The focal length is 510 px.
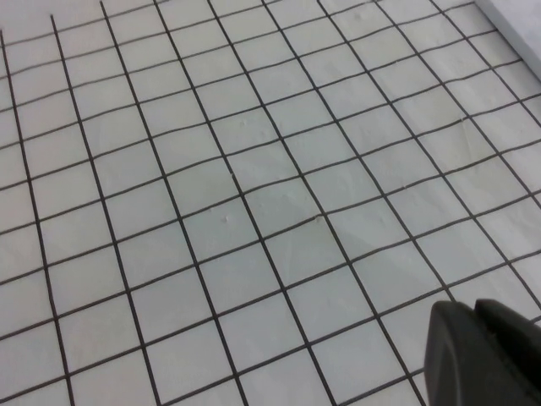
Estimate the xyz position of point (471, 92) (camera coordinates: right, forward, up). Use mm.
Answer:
(176, 446, 102)

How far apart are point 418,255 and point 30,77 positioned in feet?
1.246

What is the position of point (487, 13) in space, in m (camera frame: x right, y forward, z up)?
(0.210, 0.492, 0.188)

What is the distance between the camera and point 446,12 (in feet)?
1.637

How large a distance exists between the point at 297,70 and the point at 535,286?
0.265 metres

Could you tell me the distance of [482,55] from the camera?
468 mm

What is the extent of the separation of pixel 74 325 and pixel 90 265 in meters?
0.045

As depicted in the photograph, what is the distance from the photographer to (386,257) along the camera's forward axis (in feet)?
1.209

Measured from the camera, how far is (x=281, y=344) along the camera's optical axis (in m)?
0.340

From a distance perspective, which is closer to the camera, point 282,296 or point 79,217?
point 282,296

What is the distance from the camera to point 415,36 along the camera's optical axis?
484 mm

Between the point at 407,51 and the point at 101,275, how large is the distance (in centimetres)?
33.3

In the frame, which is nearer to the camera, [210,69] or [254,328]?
[254,328]

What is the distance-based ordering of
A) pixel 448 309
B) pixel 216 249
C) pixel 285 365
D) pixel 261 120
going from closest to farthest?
pixel 448 309 < pixel 285 365 < pixel 216 249 < pixel 261 120

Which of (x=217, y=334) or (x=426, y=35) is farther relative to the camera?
(x=426, y=35)

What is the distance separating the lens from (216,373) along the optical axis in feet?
1.092

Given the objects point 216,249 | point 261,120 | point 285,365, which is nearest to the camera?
point 285,365

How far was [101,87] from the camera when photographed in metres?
0.467

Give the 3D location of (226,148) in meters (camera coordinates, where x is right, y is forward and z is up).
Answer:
(-0.034, 0.426, 0.051)

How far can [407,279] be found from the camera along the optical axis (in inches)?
14.16

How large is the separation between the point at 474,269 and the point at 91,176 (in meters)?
0.302

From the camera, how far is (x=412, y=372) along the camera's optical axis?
0.328m

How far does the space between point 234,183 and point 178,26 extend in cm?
19.6
